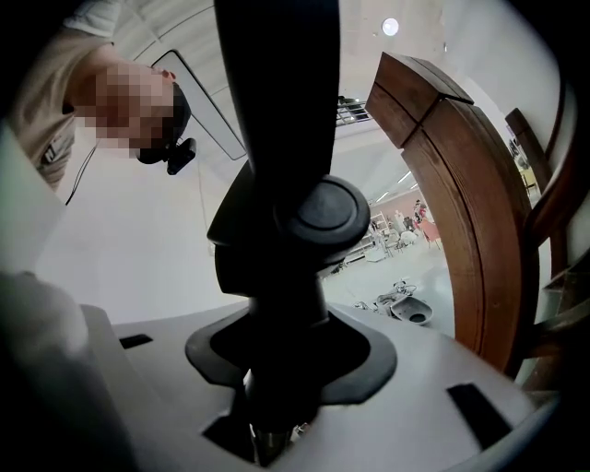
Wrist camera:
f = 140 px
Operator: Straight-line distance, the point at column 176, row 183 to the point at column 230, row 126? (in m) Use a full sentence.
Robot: The distance from the point at column 176, row 183 to the point at column 230, row 126 is 0.729 m.
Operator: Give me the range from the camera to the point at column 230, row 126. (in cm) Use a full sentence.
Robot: The point at column 230, row 126 appears at a camera distance of 99.8 cm.
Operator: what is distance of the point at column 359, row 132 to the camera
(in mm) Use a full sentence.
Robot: Looking through the camera, the point at column 359, row 132 is about 2018 mm away.
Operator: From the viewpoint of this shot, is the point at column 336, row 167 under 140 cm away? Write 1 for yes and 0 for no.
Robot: 0
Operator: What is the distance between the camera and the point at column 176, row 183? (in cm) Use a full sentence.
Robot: Measured from the camera, the point at column 176, row 183 is 104.8 cm away.
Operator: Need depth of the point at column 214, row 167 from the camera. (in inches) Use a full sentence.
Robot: The point at column 214, row 167 has a depth from the camera of 70.4 in.
